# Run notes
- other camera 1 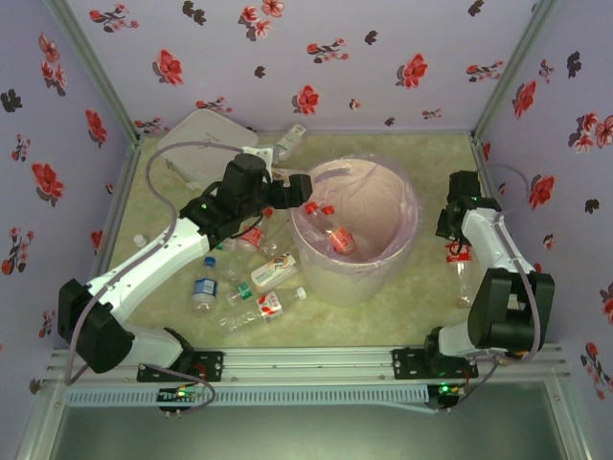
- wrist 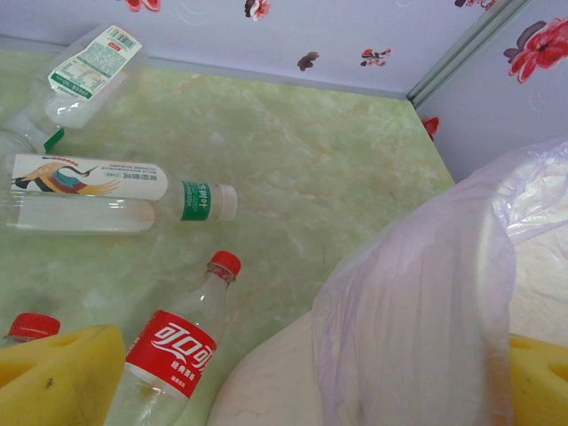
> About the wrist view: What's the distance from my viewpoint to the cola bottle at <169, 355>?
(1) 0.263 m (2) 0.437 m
1
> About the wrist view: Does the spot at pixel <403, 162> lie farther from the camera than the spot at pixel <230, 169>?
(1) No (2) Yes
2
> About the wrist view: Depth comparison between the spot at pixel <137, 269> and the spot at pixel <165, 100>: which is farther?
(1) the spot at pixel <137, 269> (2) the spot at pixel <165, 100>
2
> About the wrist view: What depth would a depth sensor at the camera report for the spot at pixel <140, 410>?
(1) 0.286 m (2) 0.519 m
1
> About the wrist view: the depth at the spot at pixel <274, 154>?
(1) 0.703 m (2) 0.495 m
2
